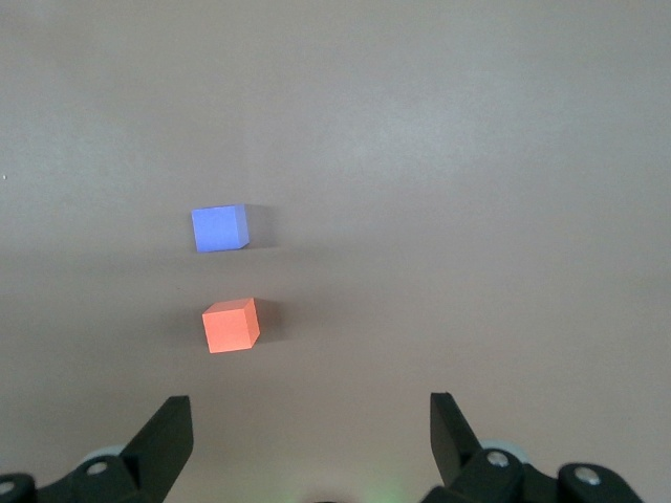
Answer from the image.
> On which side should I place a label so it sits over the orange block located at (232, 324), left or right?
left
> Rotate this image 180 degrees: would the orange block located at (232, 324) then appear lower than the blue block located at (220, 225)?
no
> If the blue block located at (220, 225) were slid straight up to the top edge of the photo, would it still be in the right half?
no
